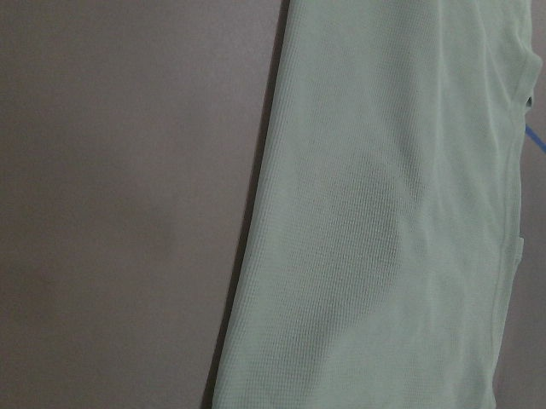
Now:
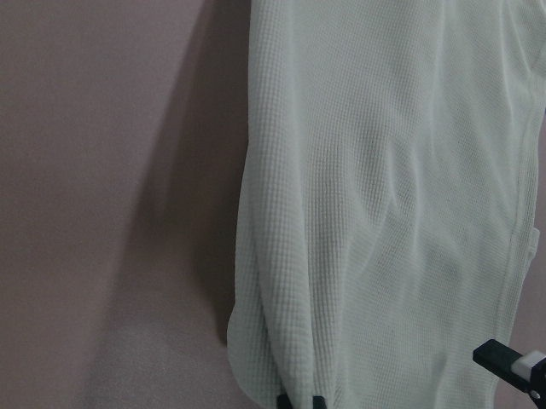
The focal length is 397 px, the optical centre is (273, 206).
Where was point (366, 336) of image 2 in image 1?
[398, 363]
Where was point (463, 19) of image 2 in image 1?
[455, 76]
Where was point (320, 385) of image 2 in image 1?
out of view
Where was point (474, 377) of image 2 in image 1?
[478, 370]
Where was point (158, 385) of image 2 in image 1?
out of view
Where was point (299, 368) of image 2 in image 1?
out of view
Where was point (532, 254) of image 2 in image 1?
[518, 259]
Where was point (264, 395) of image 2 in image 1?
out of view
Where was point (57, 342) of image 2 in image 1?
out of view
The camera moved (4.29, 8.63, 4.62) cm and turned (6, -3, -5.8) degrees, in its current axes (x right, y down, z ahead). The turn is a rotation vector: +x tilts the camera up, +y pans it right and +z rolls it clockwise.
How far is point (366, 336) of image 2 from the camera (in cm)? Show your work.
Same point in image 1: (398, 363)
Lens distortion: small
With the camera's turn undone = (398, 363) rotated by (-6, 3, 5.8) degrees = (408, 431)
Shift in y = 431 − 336 = 95 px
Pixels from centre = 431 − 206 = 225 px
Depth = (focal length × move down − pixels from centre × move ahead) ÷ shift = (397 × 8.63 − 225 × 4.62) ÷ 95 = (3426.11 − 1039.5) ÷ 95 = 2386.61 ÷ 95 = 25.1 cm
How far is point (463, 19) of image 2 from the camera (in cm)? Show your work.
Same point in image 1: (455, 76)
Lens distortion: small
With the camera's turn undone = (455, 76) rotated by (-6, 3, 5.8) degrees = (486, 138)
Shift in y = 138 − 19 = 119 px
Pixels from centre = 138 − 206 = -68 px
Depth = (focal length × move down − pixels from centre × move ahead) ÷ shift = (397 × 8.63 − (-68) × 4.62) ÷ 119 = (3426.11 − (-314.16)) ÷ 119 = 3740.27 ÷ 119 = 31.4 cm
